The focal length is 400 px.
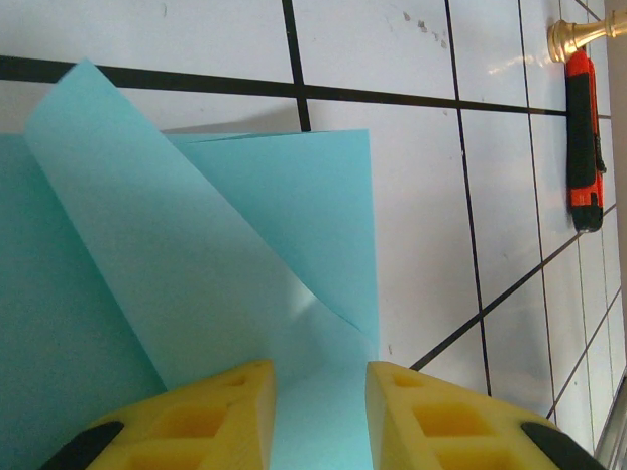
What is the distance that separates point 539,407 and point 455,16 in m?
0.24

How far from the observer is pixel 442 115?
0.17 metres

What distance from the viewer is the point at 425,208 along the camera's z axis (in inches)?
6.25

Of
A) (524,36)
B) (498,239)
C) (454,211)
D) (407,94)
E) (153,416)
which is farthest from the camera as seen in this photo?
(524,36)

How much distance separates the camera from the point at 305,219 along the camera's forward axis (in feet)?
0.36

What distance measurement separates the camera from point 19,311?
66 mm

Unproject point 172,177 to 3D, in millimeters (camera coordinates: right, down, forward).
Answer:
(-28, -11, 79)

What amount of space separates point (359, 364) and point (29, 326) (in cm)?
8.4

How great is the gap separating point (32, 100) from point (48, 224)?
0.070ft

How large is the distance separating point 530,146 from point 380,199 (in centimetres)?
16.8

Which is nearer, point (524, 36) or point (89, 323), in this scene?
point (89, 323)

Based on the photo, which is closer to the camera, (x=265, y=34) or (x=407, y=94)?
(x=265, y=34)

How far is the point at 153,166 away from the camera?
76mm

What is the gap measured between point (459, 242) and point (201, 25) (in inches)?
5.41

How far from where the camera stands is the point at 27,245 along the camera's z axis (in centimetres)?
6.7

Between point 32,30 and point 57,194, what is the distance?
0.093 feet

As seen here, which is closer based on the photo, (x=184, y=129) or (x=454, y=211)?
(x=184, y=129)

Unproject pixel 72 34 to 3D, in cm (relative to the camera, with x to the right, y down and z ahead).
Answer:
(-4.4, -3.7, 7.2)

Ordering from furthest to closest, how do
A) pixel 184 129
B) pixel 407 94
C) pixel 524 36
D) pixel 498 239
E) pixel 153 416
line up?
1. pixel 524 36
2. pixel 498 239
3. pixel 407 94
4. pixel 184 129
5. pixel 153 416

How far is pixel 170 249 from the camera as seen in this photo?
7.9 centimetres

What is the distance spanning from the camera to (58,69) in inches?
2.78

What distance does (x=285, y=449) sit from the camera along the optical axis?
0.10 meters

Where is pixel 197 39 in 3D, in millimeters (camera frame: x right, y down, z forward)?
(-26, -44, 90)
